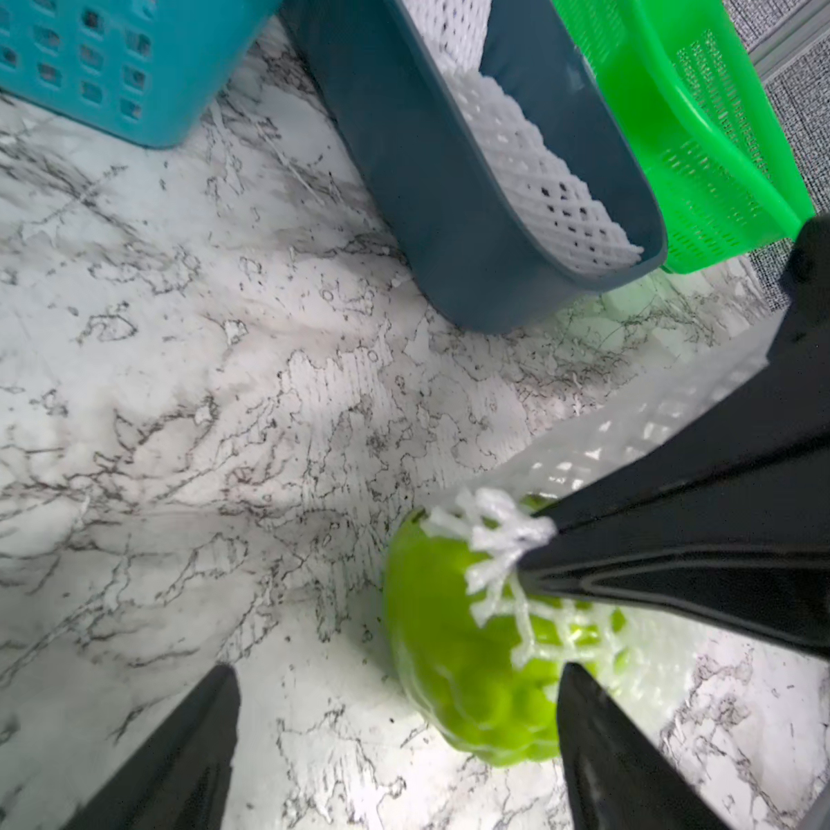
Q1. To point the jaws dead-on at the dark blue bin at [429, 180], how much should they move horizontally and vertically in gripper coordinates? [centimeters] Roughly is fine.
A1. In the gripper's own frame, pointing the fingers straight at the dark blue bin at [429, 180] calls for a shift of 2 centimeters to the right and 9 centimeters up.

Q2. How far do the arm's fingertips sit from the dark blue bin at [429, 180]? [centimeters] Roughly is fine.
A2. 17 centimeters in a straight line.

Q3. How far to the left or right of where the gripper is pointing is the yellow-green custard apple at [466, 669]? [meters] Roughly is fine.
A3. 0.02 meters to the right.

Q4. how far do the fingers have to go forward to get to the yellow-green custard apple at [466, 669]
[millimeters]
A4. The yellow-green custard apple at [466, 669] is 13 millimeters ahead.

